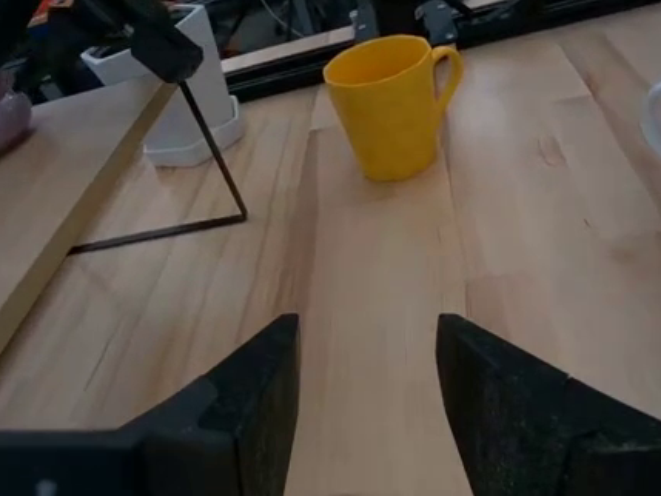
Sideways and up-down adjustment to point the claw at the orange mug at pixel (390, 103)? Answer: 34 mm to the right / 34 mm up
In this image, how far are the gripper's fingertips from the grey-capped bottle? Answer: not in frame
